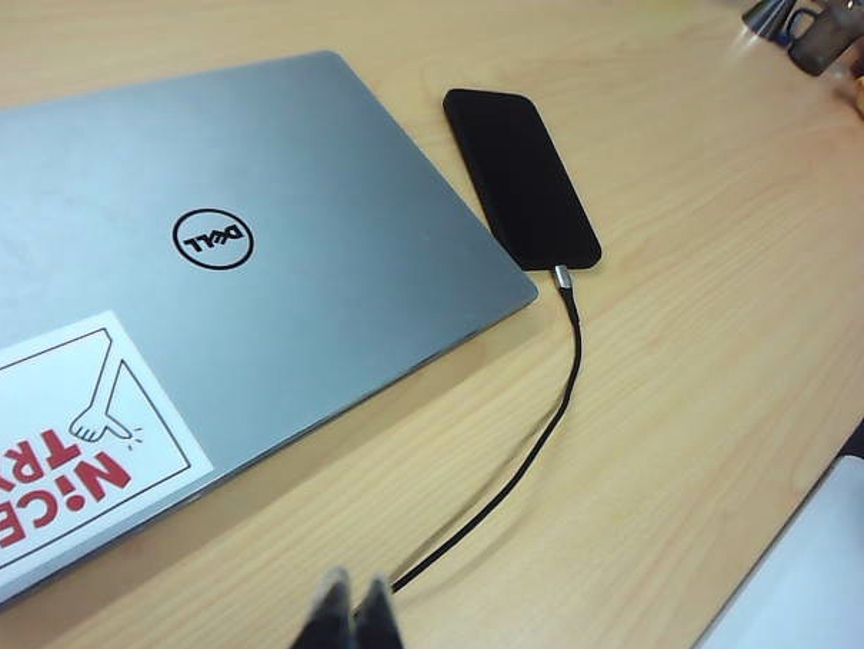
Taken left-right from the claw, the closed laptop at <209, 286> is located 9.8cm to the left.
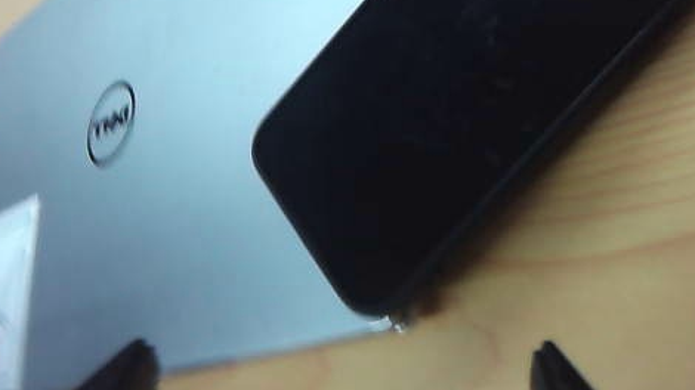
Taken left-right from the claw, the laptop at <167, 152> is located 9.5cm to the left.
